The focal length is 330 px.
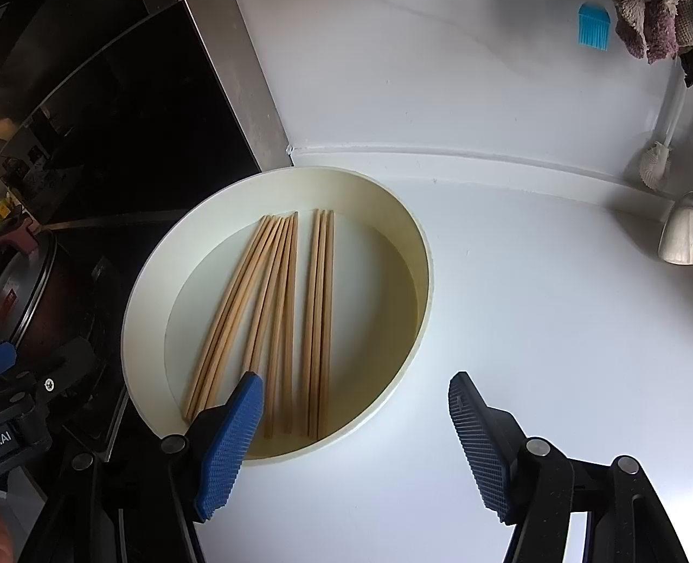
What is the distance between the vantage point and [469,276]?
315 mm

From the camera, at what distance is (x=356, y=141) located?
401mm

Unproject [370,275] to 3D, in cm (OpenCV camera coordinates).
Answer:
(2.2, -0.6, 30.8)

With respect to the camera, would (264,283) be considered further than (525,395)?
Yes

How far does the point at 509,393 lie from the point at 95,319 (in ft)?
1.46

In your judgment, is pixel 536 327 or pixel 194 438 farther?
pixel 536 327

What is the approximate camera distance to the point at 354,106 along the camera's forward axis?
35.7 centimetres

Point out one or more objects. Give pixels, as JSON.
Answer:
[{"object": "hanging ladles", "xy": [686, 229]}]

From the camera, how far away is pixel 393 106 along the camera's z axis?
1.128ft

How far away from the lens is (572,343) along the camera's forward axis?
0.835 feet

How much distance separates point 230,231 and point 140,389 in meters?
0.21

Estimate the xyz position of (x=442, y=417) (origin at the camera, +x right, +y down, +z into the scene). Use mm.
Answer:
(78, 110, 247)

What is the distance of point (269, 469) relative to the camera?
0.25 metres

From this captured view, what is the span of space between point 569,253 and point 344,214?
25.4 centimetres

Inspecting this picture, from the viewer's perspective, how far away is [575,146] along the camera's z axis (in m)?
0.30

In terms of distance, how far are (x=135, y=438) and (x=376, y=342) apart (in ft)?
0.94

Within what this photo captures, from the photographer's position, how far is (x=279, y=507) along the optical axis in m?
0.23
